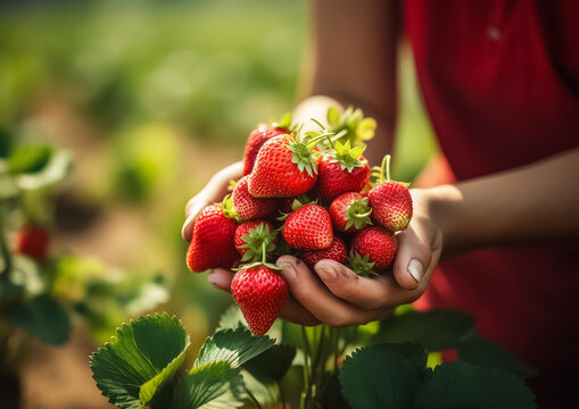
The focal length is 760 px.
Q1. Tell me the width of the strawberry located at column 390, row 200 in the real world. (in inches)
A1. 1.0 inches

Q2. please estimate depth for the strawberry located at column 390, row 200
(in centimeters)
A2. 47.8 centimeters

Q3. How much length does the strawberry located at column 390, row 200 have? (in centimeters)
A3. 4.5 centimeters

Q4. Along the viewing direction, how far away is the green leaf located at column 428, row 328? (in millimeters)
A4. 557 millimeters

